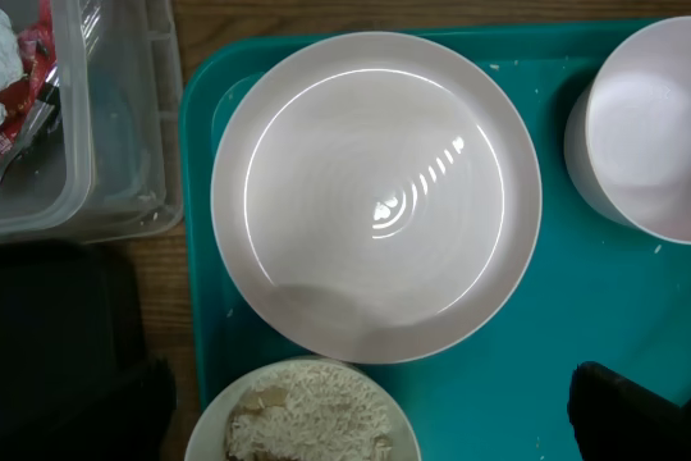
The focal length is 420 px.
From the end effector fingertips to the white plate @ (376, 191) it is seventeen centimetres.
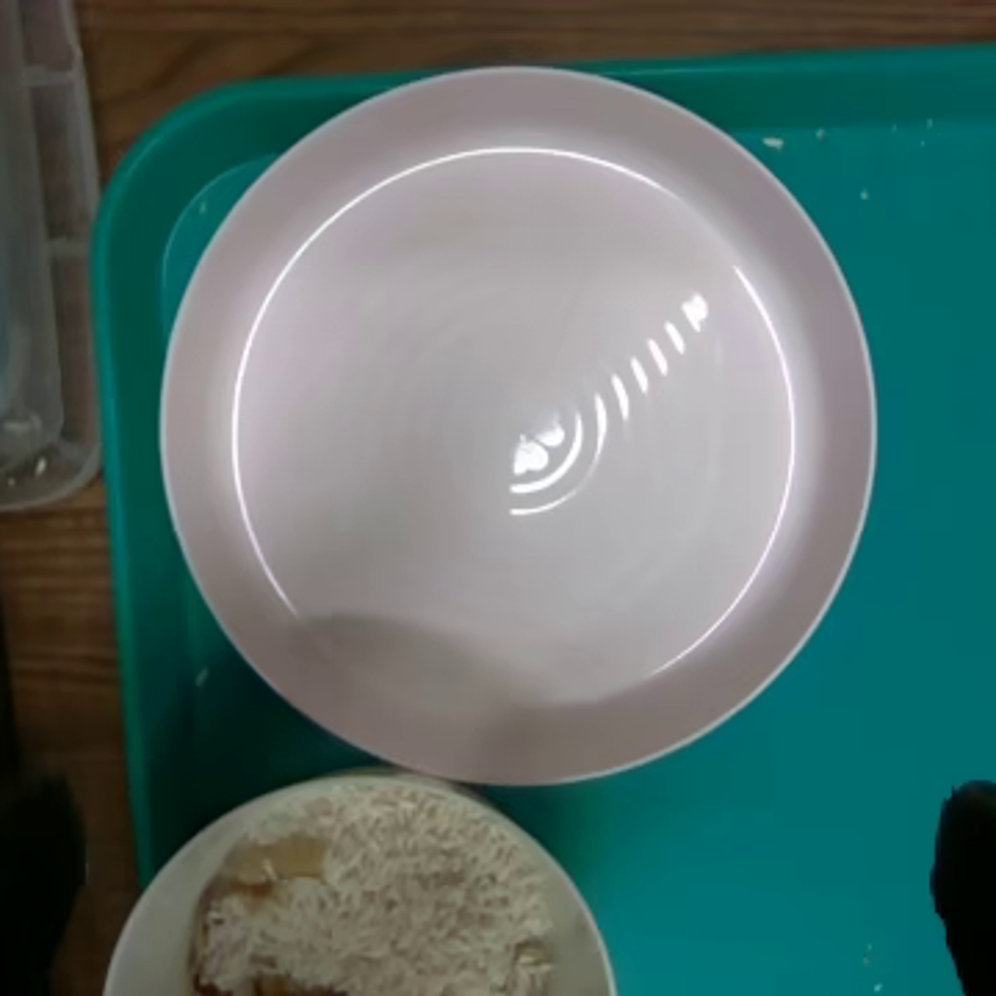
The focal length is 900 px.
From the end effector fingertips to the white plate @ (524, 424) it is seventeen centimetres.
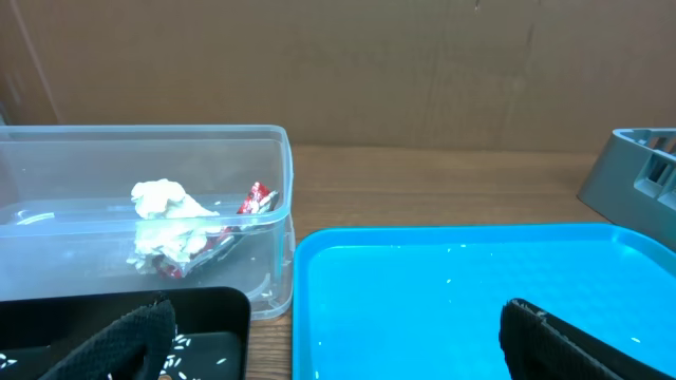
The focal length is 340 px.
From the end effector fingertips to the black tray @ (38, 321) it is twenty-seven centimetres.
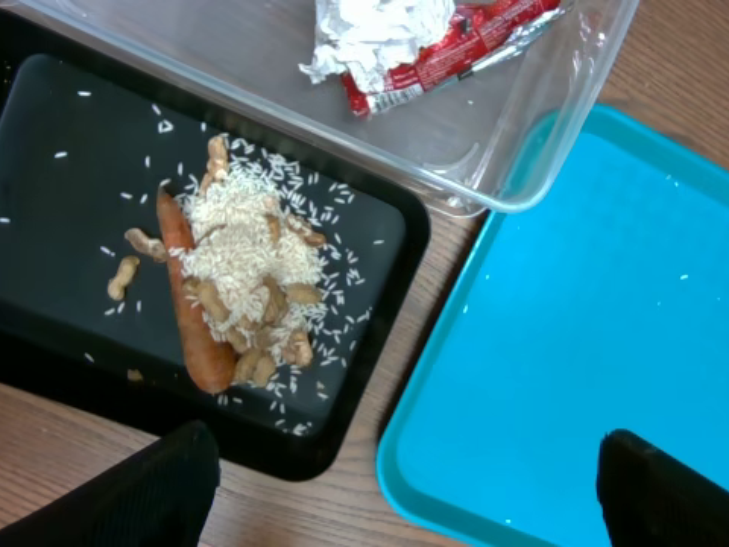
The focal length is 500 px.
From the end effector fingertips to the black tray @ (15, 316) it is thirty-two centimetres.
